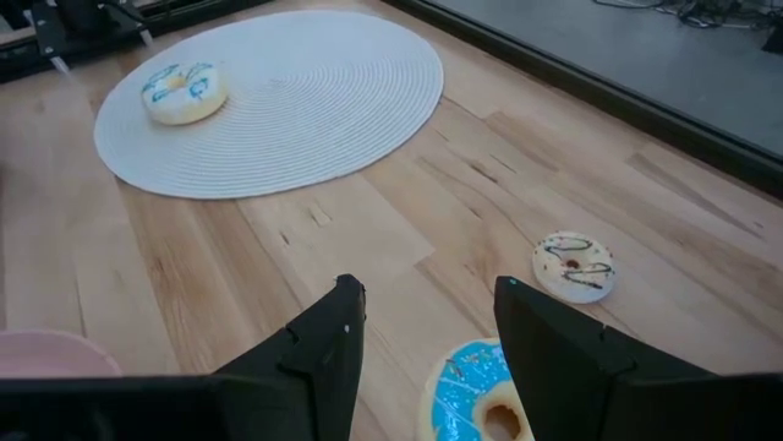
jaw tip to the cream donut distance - 14.8 in.
